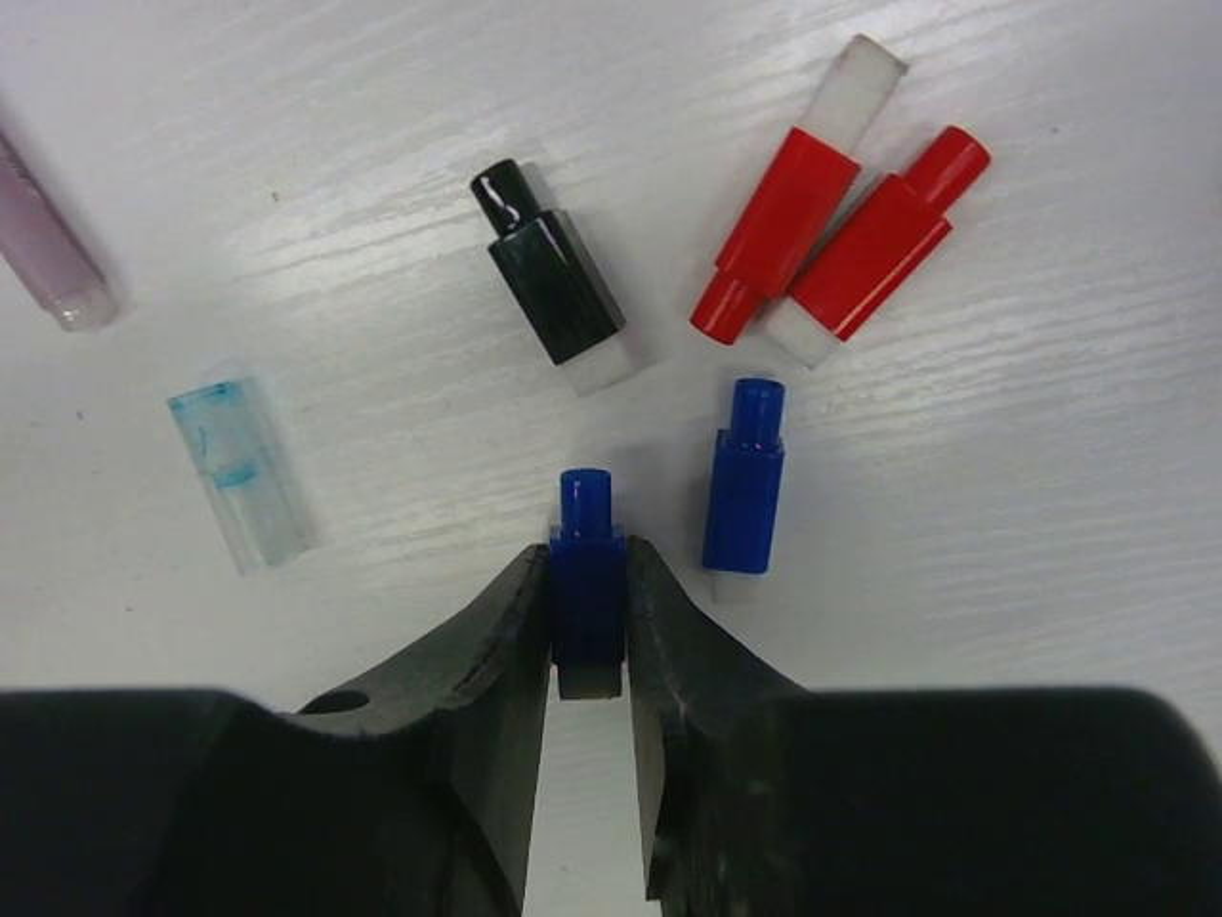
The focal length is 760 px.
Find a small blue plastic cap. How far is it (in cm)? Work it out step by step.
Pixel: (587, 554)
Edge pixels: (587, 469), (587, 698)
Apparent size = 698 − 469 = 229 px
Physical size ≈ 4.3 cm
Distance from the camera = focal length × physical size / apparent size = 760 × 4.3 / 229 = 14.3 cm
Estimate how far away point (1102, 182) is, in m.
0.116
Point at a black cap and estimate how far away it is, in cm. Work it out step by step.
Pixel: (550, 283)
Edge pixels: (489, 167), (593, 347)
Apparent size = √((593 − 489)² + (347 − 167)²) = 208 px
Physical size ≈ 3.3 cm
Distance from the camera = focal length × physical size / apparent size = 760 × 3.3 / 208 = 12.1 cm
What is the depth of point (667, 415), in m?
0.140
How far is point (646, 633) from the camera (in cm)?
9.8
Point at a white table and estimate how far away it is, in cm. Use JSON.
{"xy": [1070, 497], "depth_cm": 13.3}
